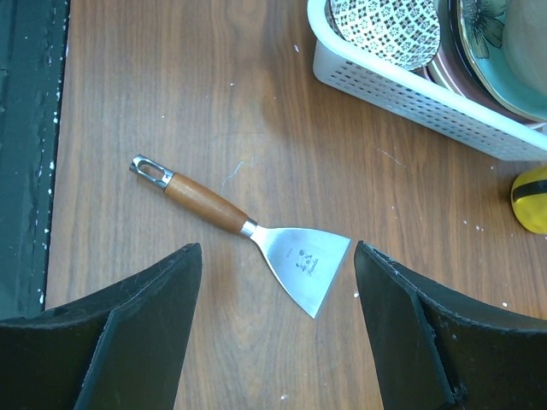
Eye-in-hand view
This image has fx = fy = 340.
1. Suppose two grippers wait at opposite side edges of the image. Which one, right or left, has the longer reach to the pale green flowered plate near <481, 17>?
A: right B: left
B: left
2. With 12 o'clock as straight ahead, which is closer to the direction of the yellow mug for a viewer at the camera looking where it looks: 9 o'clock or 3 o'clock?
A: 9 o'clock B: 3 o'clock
B: 3 o'clock
